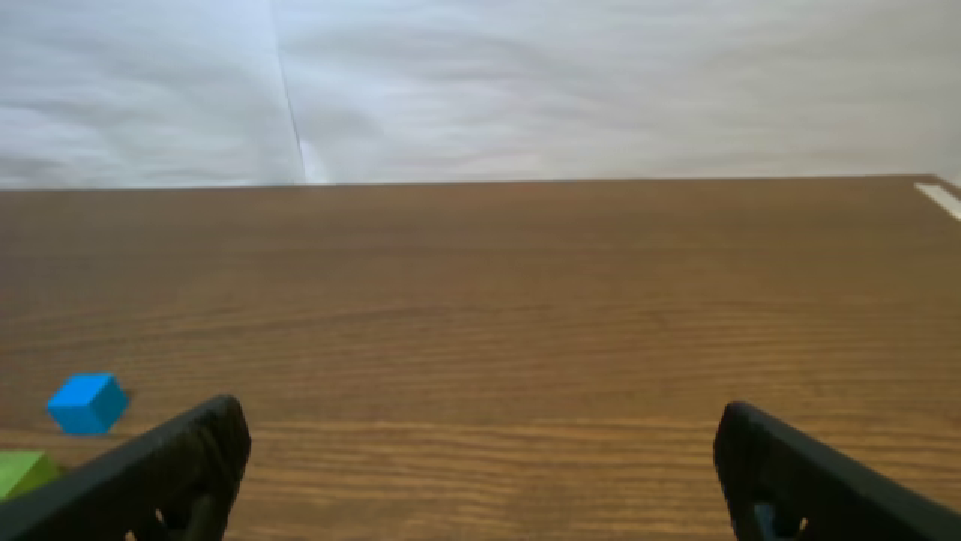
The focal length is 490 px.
**With the camera held level facing north, which way from centre lies the blue cube near <87, 403>, east or west?**
west

**If the small green cube near <27, 468> were dragged vertically to the bottom of the photo, would the bottom-left quarter contain it?**
yes

